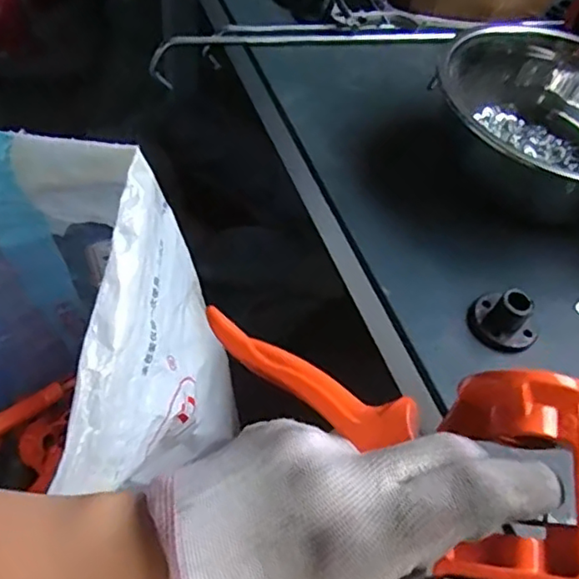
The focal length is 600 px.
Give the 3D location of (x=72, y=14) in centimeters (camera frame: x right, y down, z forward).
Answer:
(-51.4, -65.0, 142.1)

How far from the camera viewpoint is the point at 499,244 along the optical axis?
44.5 cm

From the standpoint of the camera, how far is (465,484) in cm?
17.8

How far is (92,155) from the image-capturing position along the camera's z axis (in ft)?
1.316

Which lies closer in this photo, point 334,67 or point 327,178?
point 327,178

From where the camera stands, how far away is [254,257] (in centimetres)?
94.5

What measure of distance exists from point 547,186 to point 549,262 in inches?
2.23

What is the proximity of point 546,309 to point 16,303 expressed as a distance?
17.48 inches

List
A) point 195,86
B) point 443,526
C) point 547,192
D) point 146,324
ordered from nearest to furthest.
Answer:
point 443,526 < point 146,324 < point 547,192 < point 195,86

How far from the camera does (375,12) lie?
59.3cm

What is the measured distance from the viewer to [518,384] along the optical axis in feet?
0.665

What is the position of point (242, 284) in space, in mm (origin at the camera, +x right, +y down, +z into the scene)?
(-75, -7, 958)

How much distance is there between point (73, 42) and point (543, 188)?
137.5 centimetres

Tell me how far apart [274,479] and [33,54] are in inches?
61.02

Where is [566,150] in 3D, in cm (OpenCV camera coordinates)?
(23.3, -11.7, 50.6)

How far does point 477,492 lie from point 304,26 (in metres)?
0.511

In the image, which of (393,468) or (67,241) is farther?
(67,241)

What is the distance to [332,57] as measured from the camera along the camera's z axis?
0.577 m

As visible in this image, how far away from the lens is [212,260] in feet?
3.213

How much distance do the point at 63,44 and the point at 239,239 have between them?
859 millimetres

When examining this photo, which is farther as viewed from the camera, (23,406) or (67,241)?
(23,406)

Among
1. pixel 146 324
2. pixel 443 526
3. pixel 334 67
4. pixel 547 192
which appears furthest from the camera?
pixel 334 67

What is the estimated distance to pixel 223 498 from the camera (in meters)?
0.193
